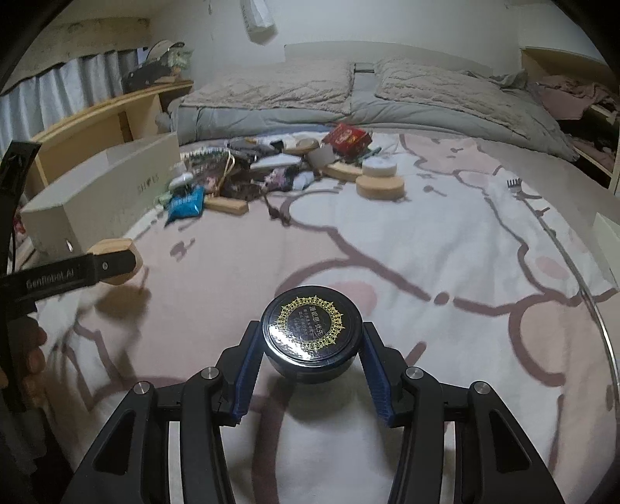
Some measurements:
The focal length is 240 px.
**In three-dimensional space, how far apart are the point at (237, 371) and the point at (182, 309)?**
123 mm

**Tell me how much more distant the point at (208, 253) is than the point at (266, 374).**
94 mm

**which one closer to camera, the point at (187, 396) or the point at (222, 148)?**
the point at (187, 396)

